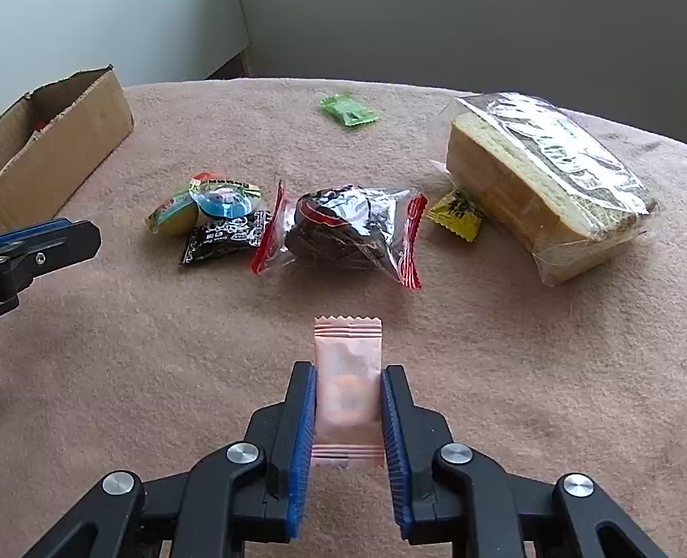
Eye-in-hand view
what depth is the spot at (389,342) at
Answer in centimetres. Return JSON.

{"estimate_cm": 17.0}

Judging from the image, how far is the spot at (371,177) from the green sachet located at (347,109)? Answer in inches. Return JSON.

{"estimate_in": 3.0}

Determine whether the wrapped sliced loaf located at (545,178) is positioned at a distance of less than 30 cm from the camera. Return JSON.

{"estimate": true}

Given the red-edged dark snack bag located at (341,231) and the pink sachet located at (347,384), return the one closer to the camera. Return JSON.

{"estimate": "pink sachet"}

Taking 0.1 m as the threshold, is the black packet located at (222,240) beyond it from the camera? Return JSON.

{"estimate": true}

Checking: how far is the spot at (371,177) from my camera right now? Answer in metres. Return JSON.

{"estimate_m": 0.236}

